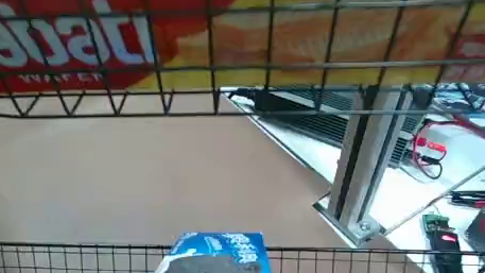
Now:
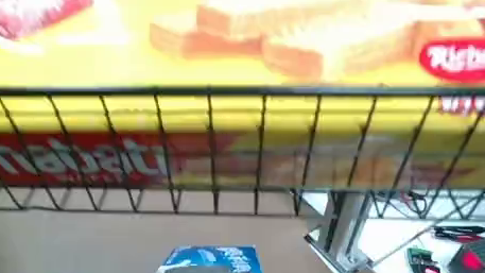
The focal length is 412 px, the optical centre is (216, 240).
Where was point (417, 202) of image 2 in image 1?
[432, 167]
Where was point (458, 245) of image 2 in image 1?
[477, 211]
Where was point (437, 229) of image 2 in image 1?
[454, 195]
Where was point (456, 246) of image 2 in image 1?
[475, 212]
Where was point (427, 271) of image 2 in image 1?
[444, 237]
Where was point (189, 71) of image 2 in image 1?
out of view
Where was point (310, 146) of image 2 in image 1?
out of view
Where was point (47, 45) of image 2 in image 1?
out of view
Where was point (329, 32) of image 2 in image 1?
out of view
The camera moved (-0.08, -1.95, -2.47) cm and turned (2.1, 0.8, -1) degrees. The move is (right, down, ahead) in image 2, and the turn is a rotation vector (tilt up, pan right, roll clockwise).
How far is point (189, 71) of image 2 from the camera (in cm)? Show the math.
Match in image 1: out of view, so can't triangulate
Depth by eye ≈ 10.9 cm
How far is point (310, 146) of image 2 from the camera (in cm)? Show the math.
Match in image 1: out of view, so can't triangulate
Depth by eye ≈ 10.5 cm
